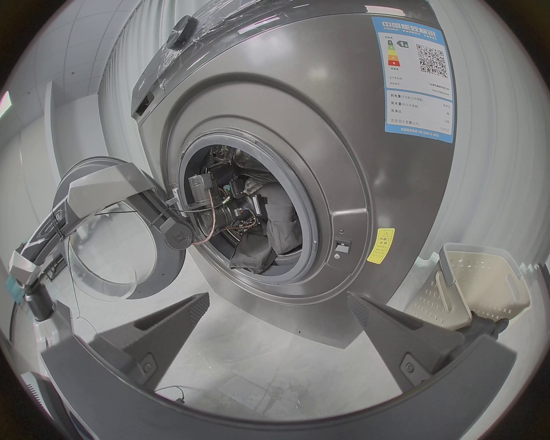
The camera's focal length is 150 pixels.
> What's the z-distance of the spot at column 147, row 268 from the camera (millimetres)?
The spot at column 147, row 268 sits about 343 mm away.
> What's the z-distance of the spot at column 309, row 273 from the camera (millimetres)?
The spot at column 309, row 273 sits about 246 mm away.
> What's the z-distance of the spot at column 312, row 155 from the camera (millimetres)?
The spot at column 312, row 155 sits about 149 mm away.
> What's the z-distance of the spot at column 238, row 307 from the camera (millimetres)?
The spot at column 238, row 307 sits about 570 mm away.
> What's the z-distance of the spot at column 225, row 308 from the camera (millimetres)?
The spot at column 225, row 308 sits about 579 mm away.
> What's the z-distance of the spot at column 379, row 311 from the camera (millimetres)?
The spot at column 379, row 311 sits about 61 mm away.
